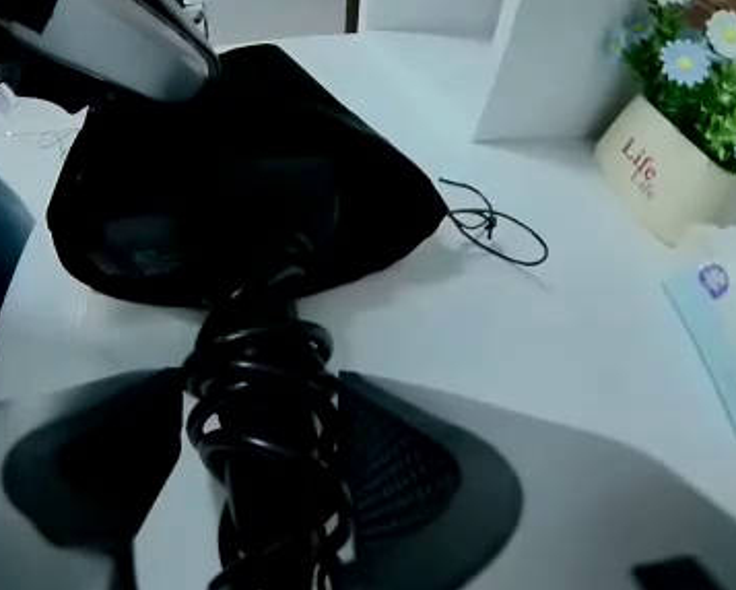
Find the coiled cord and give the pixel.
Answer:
(273, 529)

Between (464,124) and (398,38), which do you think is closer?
(464,124)

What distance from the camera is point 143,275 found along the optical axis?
127mm

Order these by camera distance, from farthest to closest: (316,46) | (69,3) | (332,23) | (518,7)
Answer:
(332,23)
(316,46)
(518,7)
(69,3)

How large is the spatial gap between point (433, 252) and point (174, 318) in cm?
15.4

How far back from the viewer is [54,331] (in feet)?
0.397

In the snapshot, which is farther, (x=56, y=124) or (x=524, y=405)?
(x=56, y=124)

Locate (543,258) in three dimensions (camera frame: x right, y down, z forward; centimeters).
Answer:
(11.6, -1.9, 20.6)

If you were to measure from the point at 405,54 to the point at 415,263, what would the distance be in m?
0.313

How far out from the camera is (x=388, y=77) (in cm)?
29.9

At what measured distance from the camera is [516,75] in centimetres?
20.6

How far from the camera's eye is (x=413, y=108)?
27.2 centimetres

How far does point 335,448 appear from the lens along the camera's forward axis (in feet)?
0.348

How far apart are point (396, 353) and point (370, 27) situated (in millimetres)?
441

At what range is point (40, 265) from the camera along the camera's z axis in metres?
0.133

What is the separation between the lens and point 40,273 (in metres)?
0.131

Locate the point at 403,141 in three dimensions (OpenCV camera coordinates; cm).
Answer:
(3.4, -12.5, 24.5)

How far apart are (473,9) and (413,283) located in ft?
1.556
